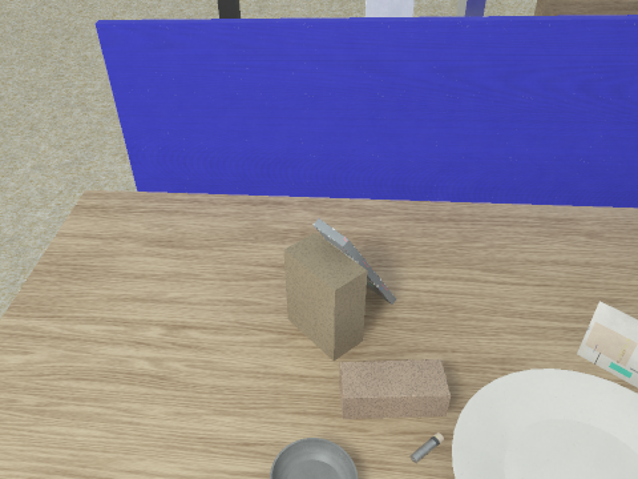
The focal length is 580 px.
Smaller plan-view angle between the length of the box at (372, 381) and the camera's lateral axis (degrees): 3
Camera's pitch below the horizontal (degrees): 40
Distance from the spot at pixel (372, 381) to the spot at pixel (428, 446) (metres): 0.091
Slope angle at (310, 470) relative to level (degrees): 0
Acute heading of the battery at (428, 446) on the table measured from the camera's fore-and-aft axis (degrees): 50
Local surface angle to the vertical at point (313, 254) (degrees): 90
